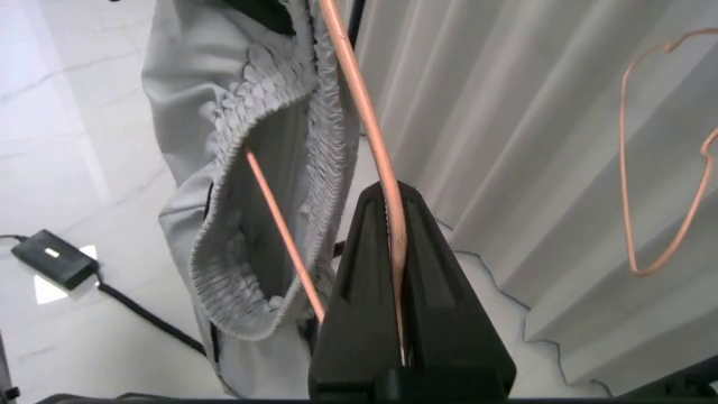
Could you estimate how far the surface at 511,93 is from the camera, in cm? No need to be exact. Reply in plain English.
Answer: The estimated depth of the surface at 511,93 from the camera is 114 cm.
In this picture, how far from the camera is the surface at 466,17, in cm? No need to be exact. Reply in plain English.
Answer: From where the picture was taken, the surface at 466,17 is about 118 cm away.
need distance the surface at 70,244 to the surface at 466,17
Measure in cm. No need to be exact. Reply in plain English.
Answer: The vector from the surface at 70,244 to the surface at 466,17 has a length of 146 cm.
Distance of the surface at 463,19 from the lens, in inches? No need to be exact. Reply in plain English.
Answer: The surface at 463,19 has a depth from the camera of 46 in.
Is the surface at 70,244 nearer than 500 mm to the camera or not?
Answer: no
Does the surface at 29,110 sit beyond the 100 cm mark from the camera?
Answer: yes
